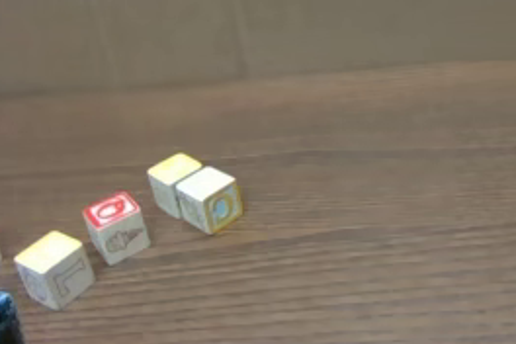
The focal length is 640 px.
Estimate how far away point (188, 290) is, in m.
0.375
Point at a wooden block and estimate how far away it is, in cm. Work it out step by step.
Pixel: (53, 266)
Edges: (28, 289), (85, 251)
Apparent size = √((85 − 28)² + (289 − 251)²) = 69 px
Actual size ≈ 4.0 cm
Depth = focal length × actual size ÷ apparent size = 640 × 4.0 ÷ 69 = 37.1 cm
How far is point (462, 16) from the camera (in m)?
0.594
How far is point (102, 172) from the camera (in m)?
0.514
